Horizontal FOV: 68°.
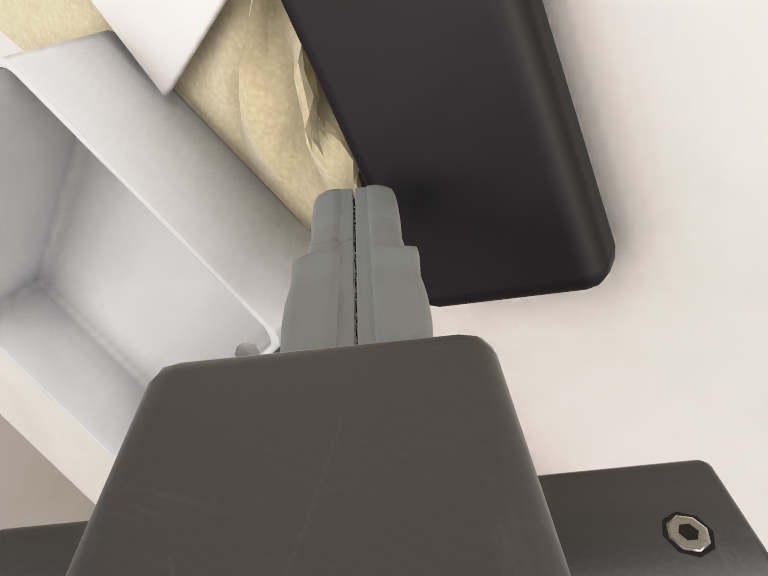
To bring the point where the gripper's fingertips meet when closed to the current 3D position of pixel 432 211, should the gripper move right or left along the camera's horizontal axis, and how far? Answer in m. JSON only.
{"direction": "right", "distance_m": 0.023}

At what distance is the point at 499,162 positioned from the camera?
0.158 m

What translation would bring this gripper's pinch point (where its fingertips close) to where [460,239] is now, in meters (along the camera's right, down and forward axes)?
(0.032, 0.007, 0.011)

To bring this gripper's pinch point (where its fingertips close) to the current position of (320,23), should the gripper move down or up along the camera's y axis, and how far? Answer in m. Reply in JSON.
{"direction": "up", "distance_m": 0.053}

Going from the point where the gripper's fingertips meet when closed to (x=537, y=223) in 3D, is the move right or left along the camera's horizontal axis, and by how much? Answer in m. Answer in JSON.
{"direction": "right", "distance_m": 0.052}

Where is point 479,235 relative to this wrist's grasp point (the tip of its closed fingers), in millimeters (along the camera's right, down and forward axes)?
(37, 6, 7)

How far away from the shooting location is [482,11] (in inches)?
5.48

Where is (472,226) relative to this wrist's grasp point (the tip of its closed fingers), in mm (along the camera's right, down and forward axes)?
(35, 3, 7)

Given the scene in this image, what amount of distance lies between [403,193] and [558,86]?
0.055m

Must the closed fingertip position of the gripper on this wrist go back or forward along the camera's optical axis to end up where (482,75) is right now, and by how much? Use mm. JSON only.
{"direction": "back", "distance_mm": 19}

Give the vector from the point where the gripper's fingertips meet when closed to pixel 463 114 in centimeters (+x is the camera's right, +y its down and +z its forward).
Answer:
(2.9, -2.6, -1.1)

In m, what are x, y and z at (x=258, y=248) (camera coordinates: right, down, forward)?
(-0.048, -0.015, 0.217)

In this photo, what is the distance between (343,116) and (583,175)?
72mm

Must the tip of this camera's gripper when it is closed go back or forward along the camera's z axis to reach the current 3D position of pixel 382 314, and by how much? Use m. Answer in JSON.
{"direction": "back", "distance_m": 0.059}

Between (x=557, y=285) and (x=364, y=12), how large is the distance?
95mm

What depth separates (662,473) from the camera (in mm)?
62

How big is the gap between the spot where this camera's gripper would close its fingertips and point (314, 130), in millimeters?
48

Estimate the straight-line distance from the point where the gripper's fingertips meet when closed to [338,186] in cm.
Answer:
3.8

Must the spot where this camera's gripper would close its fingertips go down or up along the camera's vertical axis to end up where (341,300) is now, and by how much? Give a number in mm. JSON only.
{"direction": "down", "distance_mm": 24}

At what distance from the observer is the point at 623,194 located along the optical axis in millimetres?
172
